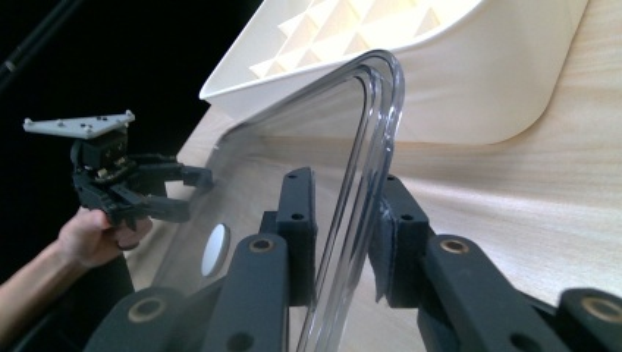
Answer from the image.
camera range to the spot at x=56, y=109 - 99.5 cm
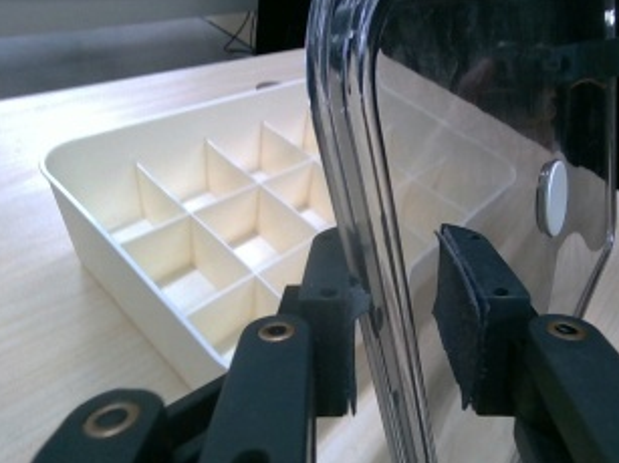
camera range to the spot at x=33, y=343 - 26.2 cm
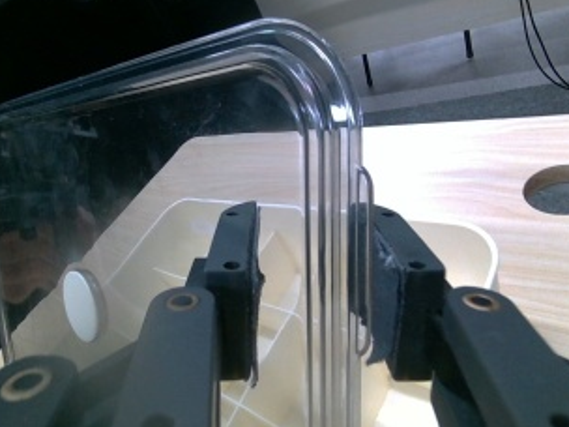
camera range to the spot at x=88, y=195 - 22.8 cm
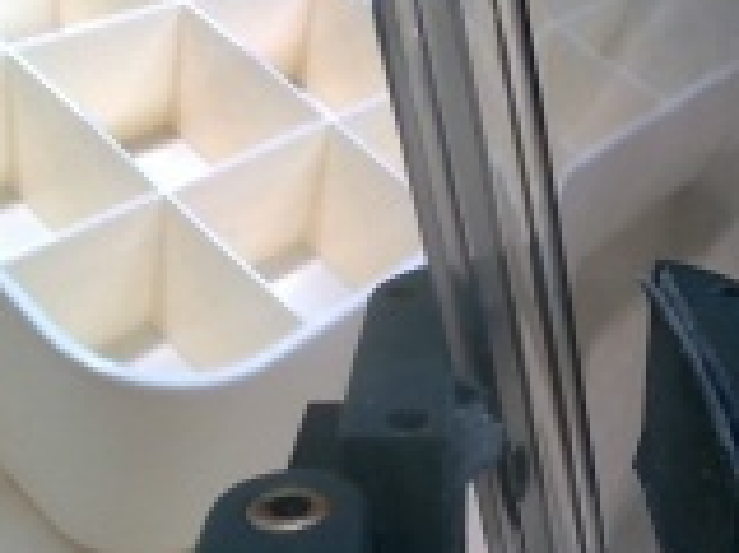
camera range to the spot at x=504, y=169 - 7.8 cm
